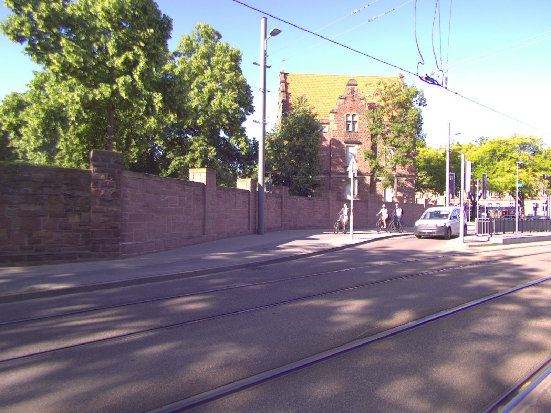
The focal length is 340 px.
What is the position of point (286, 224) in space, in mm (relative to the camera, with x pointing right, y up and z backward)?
(660, -1078, -21581)

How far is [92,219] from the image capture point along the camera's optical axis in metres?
8.59

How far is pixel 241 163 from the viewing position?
112 ft

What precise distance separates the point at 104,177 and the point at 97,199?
0.56 m

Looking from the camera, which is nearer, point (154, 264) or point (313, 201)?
point (154, 264)

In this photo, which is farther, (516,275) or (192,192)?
(192,192)

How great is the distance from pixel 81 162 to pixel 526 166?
5521cm

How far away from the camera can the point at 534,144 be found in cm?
5033

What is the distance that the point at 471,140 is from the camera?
6154 centimetres

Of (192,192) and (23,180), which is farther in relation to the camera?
(192,192)

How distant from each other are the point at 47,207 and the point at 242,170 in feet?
86.0

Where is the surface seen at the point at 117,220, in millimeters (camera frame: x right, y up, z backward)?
(-4257, -360, -8992)

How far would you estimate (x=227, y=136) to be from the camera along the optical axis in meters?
36.4

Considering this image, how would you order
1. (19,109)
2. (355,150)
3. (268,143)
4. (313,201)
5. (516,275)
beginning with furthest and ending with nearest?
(355,150) → (268,143) → (313,201) → (19,109) → (516,275)

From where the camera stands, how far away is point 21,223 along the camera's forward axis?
7784 mm

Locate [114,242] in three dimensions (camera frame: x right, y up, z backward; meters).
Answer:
(-4.29, -0.93, -8.87)

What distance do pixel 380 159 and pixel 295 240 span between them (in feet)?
112

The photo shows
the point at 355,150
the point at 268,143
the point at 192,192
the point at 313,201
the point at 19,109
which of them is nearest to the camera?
the point at 192,192

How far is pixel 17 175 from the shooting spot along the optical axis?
775 centimetres

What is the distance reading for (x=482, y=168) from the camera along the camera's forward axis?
52.3 meters

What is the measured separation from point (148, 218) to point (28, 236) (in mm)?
3019

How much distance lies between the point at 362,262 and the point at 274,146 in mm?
17353

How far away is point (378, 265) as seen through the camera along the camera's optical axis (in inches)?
365
